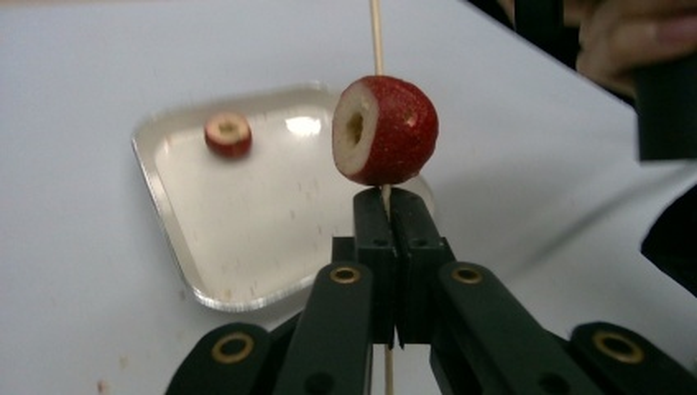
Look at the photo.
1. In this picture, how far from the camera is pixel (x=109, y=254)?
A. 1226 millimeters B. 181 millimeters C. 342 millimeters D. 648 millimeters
B
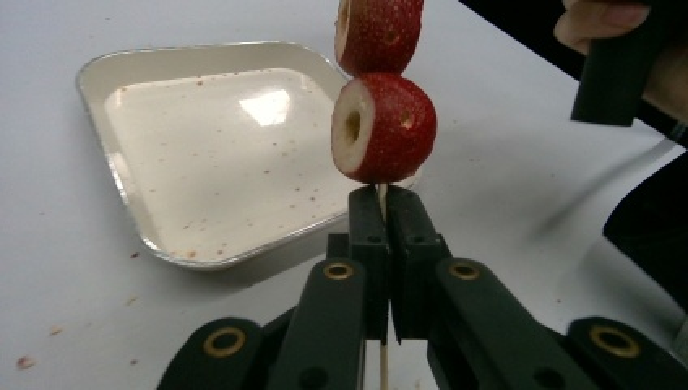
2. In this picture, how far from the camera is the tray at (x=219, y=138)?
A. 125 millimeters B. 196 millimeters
B
